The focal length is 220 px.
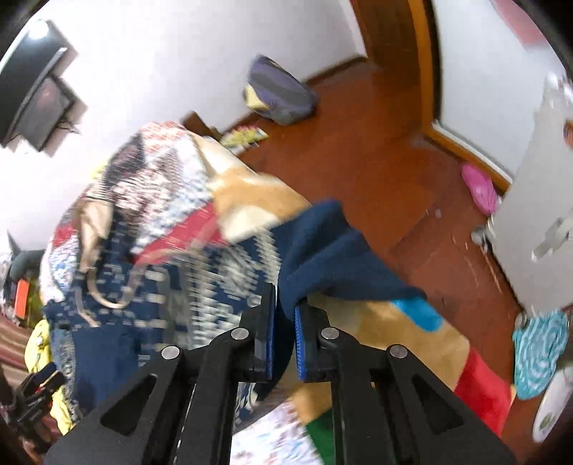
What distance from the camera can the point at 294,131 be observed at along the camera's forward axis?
1.13m

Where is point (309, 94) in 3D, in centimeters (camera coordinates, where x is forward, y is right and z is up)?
(111.9, 18.0, 85.9)

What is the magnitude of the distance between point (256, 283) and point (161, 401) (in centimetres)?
13.5

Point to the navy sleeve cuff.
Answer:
(322, 257)

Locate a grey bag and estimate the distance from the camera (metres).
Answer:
[279,93], 1.068 metres

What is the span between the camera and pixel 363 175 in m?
0.83

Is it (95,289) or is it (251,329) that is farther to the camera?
(95,289)

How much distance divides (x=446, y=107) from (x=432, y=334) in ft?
3.01

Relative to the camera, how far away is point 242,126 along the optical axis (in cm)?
134.8

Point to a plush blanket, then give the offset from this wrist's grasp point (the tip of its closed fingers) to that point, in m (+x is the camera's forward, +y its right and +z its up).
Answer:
(394, 339), offset (0.018, 0.092, -0.047)

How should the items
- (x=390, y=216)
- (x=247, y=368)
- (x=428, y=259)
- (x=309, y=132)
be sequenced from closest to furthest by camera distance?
(x=247, y=368) → (x=428, y=259) → (x=390, y=216) → (x=309, y=132)

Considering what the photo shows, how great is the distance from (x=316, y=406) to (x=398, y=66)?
1.86 metres

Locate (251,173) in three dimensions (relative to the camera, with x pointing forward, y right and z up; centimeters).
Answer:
(30.3, -3.9, 9.0)

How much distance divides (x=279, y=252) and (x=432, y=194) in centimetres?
76.2

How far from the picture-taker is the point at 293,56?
3.718 ft

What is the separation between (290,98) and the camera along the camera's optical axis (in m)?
1.08

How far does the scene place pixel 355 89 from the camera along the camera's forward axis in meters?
1.15

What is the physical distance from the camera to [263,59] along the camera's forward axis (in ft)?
3.20

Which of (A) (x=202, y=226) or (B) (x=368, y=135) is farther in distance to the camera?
(B) (x=368, y=135)

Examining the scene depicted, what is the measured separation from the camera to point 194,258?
176mm
